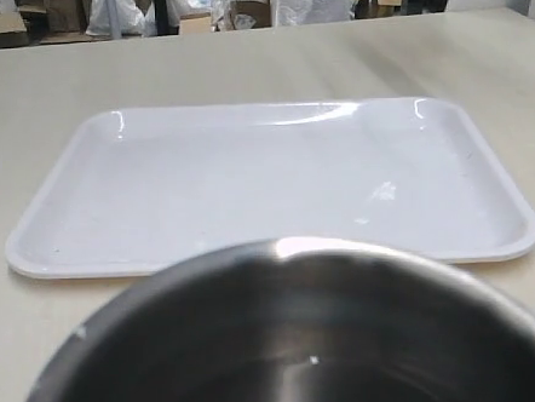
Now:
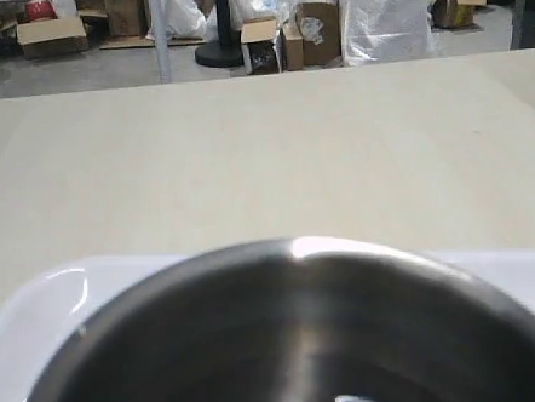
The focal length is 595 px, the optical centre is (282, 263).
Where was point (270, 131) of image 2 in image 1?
[212, 61]
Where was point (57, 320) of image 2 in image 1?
[106, 135]
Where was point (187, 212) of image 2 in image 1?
[165, 98]
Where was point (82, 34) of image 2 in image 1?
[22, 29]
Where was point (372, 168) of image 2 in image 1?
[273, 78]
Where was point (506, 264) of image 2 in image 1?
[334, 107]
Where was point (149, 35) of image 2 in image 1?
[88, 31]
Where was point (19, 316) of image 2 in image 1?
[88, 130]
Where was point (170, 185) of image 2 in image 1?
[152, 87]
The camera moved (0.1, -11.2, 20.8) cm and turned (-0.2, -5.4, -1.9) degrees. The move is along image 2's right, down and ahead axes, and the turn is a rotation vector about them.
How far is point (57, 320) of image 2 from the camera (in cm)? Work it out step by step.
Match in image 1: (106, 135)
Lens distortion: small
Corrected for the turn = (106, 135) rotated by (0.2, 5.4, 1.9) degrees = (170, 131)
Shift in y = 131 - 320 = -189 px
Pixels from centre = 131 - 263 = -132 px
Depth = (focal length × move down - pixels from centre × move ahead) / shift = (595 × (-11.2) - (-132) × 20.8) / (-189) = (-6664 - (-2745.6)) / (-189) = -3918.4 / (-189) = 20.7 cm
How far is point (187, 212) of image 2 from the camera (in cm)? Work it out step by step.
Match in image 1: (165, 98)
Lens distortion: small
Corrected for the turn = (165, 98) rotated by (0.2, 5.4, 1.9) degrees = (228, 95)
Shift in y = 95 - 212 = -117 px
Pixels from centre = 95 - 263 = -168 px
Depth = (focal length × move down - pixels from centre × move ahead) / shift = (595 × (-11.2) - (-168) × 20.8) / (-117) = (-6664 - (-3494.4)) / (-117) = -3169.6 / (-117) = 27.1 cm
